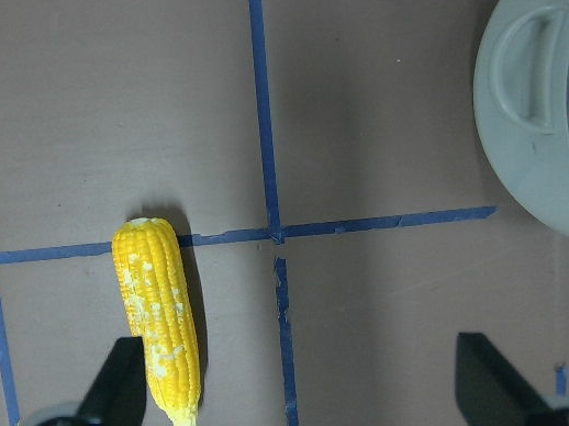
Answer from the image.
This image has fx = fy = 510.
1. Which sideways direction, as seen in the image, moves the gripper toward the corn?
left
2. do the fingertips undershoot the corn when the gripper goes 10 cm forward? (Y/N)
Y
